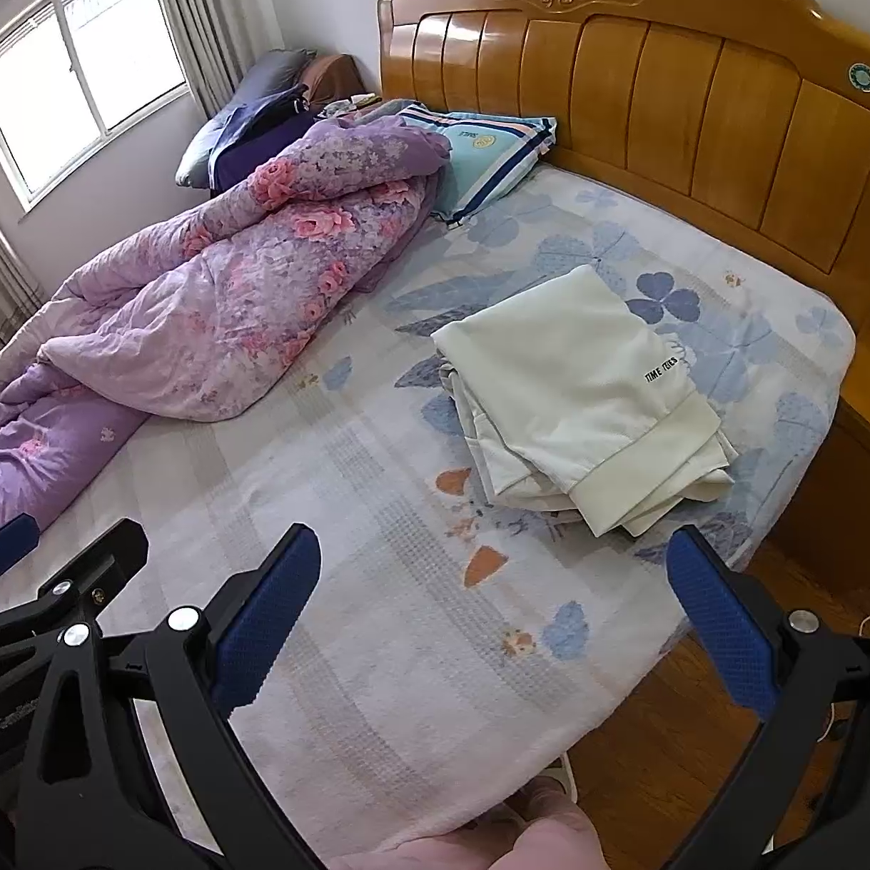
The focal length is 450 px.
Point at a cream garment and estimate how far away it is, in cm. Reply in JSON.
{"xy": [582, 391], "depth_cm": 54.5}
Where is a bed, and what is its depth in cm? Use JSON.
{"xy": [362, 656], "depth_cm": 48.8}
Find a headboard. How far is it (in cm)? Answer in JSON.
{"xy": [668, 100], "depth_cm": 71.6}
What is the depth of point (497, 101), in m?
1.066
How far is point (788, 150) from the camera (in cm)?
58.7
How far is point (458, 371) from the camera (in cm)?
54.5
